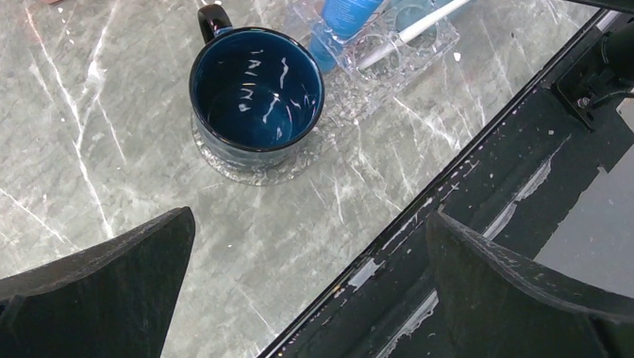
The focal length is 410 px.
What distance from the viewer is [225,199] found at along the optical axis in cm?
34.2

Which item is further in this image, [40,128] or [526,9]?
[526,9]

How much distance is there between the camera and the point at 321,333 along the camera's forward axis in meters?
0.34

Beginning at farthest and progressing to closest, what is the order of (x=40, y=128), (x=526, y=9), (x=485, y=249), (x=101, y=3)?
(x=526, y=9) > (x=101, y=3) > (x=40, y=128) > (x=485, y=249)

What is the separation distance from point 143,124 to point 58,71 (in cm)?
7.9

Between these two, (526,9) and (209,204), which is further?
(526,9)

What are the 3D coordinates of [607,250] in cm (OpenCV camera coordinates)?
(30.3, 7.4, 41.5)

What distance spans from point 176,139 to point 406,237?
0.715ft

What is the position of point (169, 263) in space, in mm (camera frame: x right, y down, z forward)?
(-46, 26, 129)

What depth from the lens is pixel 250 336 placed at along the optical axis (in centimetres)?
32.8

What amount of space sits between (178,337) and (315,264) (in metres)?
0.12

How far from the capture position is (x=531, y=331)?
0.243 ft

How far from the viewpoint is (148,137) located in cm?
33.6

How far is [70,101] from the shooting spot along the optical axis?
0.33 m

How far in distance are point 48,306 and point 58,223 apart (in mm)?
279

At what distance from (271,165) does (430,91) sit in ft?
0.61

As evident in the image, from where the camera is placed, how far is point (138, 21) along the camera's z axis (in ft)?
1.15

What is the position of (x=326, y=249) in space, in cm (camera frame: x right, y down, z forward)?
(0.9, 6.1, 35.4)

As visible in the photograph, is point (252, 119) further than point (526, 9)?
No

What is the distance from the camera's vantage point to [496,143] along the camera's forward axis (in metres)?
0.41

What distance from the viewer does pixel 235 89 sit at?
0.33 metres

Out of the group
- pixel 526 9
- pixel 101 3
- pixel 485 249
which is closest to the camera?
pixel 485 249

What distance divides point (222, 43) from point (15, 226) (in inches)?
8.09
